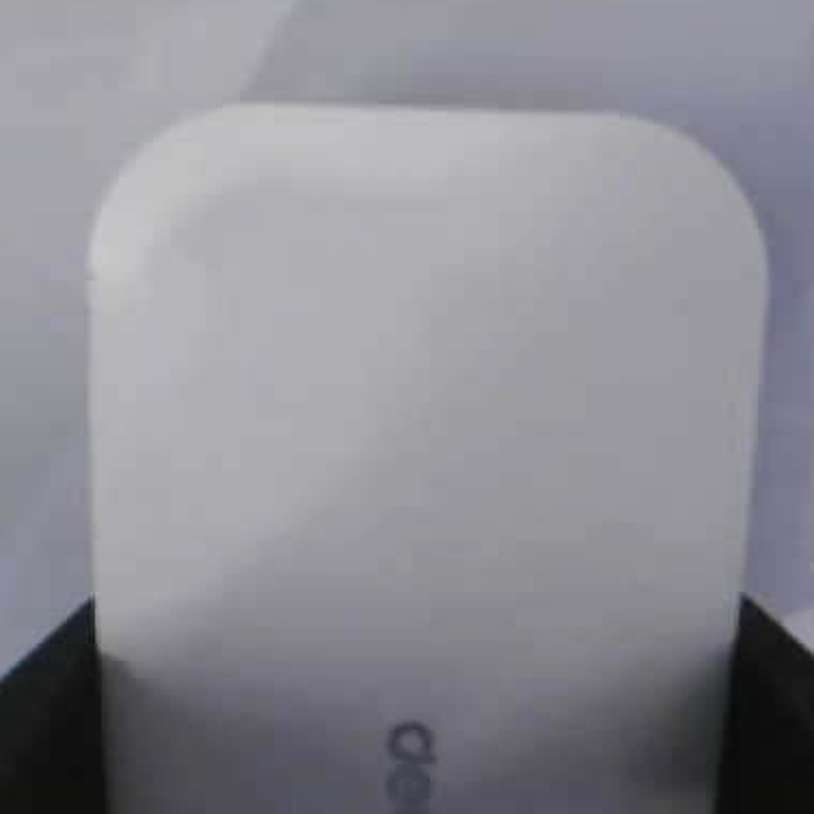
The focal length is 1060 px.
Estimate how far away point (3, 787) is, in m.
0.079
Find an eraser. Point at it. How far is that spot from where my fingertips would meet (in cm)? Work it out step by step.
Where the fingertips would meet: pixel (407, 653), depth ≈ 12.1 cm
Eraser: pixel (426, 514), depth ≈ 9.7 cm
Forward = object depth - fingertip depth = 9.7 - 12.1 = -2.4 cm
Right of the fingertips ≈ 0.2 cm
Down from the fingertips ≈ -1.8 cm
Distance = sqrt(forward^2 + right^2 + down^2) = sqrt((-2.4)^2 + 0.2^2 + (-1.8)^2) = 3.0 cm
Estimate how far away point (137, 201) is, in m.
0.091
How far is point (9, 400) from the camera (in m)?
0.138
